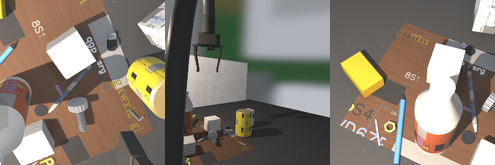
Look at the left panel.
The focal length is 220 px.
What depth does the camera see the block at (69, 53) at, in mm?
344 mm
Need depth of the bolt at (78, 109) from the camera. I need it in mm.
404 mm
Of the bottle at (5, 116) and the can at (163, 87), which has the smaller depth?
the bottle
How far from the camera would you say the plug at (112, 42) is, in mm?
396 mm
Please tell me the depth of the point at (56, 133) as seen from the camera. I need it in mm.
461 mm
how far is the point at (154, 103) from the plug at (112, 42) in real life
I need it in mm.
129 mm
